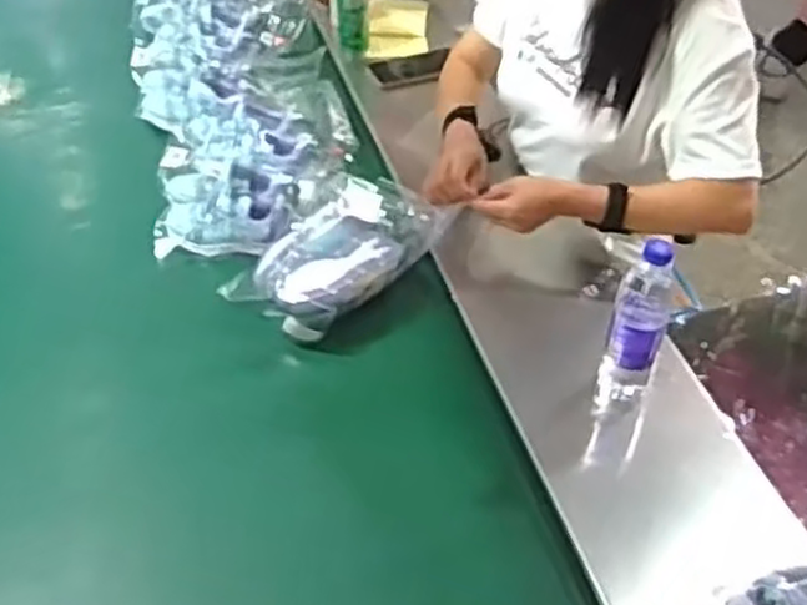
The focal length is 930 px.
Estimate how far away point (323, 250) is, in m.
1.270
